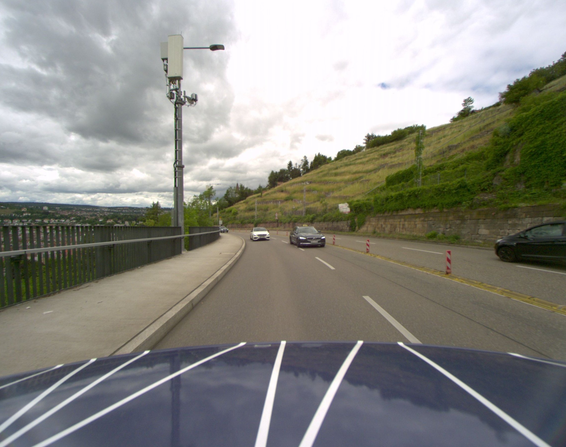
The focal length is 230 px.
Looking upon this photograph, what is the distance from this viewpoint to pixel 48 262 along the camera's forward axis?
13.9 ft

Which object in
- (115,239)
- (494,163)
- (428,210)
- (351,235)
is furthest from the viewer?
(351,235)

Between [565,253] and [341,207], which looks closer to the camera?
[565,253]

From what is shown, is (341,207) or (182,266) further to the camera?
(341,207)

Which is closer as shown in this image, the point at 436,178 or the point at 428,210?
the point at 428,210

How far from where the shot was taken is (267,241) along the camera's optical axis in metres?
22.7

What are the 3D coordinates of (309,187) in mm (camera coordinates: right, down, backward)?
(8464, -11054, -71061)

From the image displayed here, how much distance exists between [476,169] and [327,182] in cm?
5265

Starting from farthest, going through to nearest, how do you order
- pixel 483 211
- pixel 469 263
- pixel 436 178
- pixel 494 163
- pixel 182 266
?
pixel 436 178 → pixel 494 163 → pixel 483 211 → pixel 469 263 → pixel 182 266

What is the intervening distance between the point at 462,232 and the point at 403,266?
7900mm

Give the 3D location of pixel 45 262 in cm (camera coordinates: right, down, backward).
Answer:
(-443, 73, -426)

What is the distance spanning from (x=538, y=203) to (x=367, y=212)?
51.1 ft

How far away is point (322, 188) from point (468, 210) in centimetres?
5082

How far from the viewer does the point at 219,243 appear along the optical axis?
62.0ft

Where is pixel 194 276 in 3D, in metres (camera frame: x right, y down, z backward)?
(-2.67, 1.60, -6.87)

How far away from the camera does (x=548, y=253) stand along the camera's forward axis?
265 inches

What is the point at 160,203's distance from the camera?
64.3 meters

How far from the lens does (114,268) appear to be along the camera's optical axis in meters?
6.05

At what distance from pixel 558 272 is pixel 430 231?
30.9 feet

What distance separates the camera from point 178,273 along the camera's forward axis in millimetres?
7176

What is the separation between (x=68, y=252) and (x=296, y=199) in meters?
66.2

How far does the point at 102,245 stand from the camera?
567cm

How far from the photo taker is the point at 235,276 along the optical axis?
7630 mm
